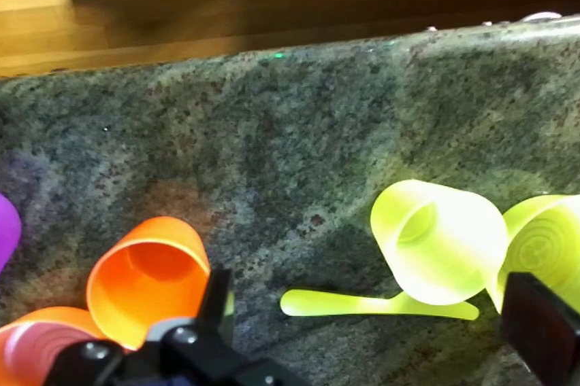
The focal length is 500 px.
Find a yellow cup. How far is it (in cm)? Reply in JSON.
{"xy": [440, 232], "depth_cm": 38.5}
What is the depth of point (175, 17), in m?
1.151
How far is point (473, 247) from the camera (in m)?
0.345
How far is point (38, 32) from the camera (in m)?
1.138
